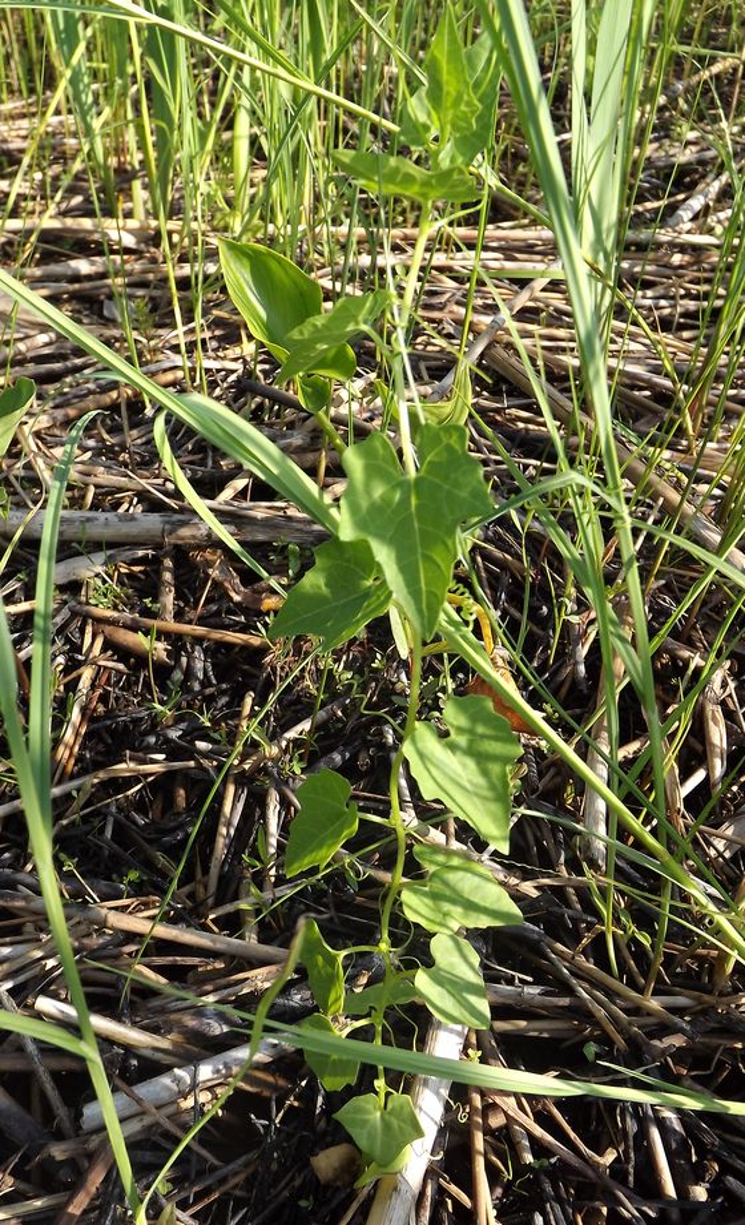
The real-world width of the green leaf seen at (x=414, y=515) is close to 2.0 inches.
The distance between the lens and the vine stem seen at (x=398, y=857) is 24.8 inches.
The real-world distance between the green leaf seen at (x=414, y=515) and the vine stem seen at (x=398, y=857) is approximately 6.1 inches.
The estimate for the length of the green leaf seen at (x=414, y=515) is 2.8 inches.
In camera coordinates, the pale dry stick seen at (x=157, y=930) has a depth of 28.1 inches.
